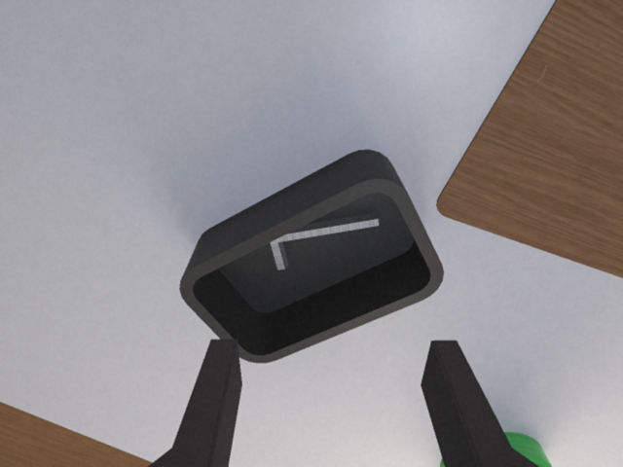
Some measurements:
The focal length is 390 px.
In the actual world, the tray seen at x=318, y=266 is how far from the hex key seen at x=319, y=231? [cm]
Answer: 2.9 cm
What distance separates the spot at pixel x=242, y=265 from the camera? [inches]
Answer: 9.0 in
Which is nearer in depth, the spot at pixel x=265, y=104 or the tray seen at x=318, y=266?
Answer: the spot at pixel x=265, y=104
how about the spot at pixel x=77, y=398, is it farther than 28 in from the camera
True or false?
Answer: false
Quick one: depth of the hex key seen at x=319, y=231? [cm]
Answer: 20.9 cm
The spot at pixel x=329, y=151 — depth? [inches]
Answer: 7.7 in
